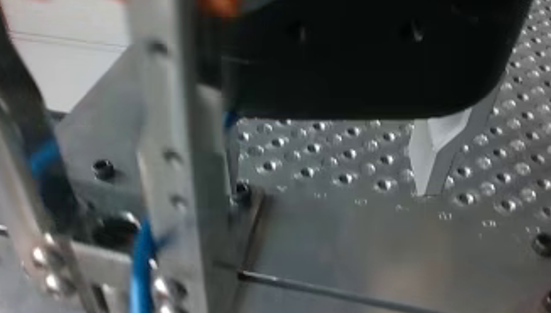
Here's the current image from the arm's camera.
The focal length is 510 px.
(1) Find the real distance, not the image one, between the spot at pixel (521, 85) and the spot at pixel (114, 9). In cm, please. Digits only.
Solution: 145.4
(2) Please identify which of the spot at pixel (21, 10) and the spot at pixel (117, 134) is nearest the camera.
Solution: spot at pixel (117, 134)
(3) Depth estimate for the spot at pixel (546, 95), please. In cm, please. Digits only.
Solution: 32.4
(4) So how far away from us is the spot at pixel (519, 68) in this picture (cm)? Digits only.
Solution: 34.8
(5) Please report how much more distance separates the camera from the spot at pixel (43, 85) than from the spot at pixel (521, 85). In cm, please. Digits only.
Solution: 119.3
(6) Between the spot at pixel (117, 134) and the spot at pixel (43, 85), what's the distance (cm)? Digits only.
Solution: 138.7
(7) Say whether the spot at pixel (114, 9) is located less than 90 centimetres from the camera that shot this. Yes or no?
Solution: No
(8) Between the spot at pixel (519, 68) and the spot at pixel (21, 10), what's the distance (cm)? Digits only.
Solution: 168.5
